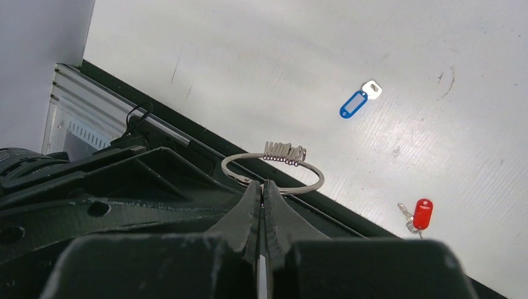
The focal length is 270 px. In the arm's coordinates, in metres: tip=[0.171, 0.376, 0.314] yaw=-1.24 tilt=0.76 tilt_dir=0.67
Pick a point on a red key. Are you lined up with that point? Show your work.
Red key: at (424, 205)
Where the gripper would land if it went straight down: (320, 132)
Error right in the picture ≈ 0.158 m
Error up in the picture ≈ -0.105 m
Picture right, in the arm's axes = (cos(yaw), sin(yaw)) = (cos(-1.24), sin(-1.24)) = (0.325, -0.946)
Picture up, in the arm's axes = (-sin(yaw), cos(yaw)) = (0.946, 0.325)
Move = error right × picture right + error up × picture up = 0.158 × (0.325, -0.946) + (-0.105) × (0.946, 0.325) = (-0.048, -0.184) m
Goal = tip + move = (0.171, 0.376) + (-0.048, -0.184) = (0.123, 0.192) m
Distance to move = √((-0.048)² + (-0.184)²) = 0.190 m
Lined up (within 0.02 m)? 0.190 ≥ 0.02, so no
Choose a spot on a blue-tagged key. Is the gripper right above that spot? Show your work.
Blue-tagged key: at (369, 93)
Where the gripper would land if it went straight down: (320, 132)
Error right in the picture ≈ 0.070 m
Error up in the picture ≈ 0.060 m
Picture right, in the arm's axes = (cos(yaw), sin(yaw)) = (cos(-1.24), sin(-1.24)) = (0.325, -0.946)
Picture up, in the arm's axes = (-sin(yaw), cos(yaw)) = (0.946, 0.325)
Move = error right × picture right + error up × picture up = 0.070 × (0.325, -0.946) + 0.060 × (0.946, 0.325) = (0.080, -0.047) m
Goal = tip + move = (0.171, 0.376) + (0.080, -0.047) = (0.251, 0.329) m
Distance to move = √(0.080² + (-0.047)²) = 0.093 m
Lined up (within 0.02 m)? 0.093 ≥ 0.02, so no
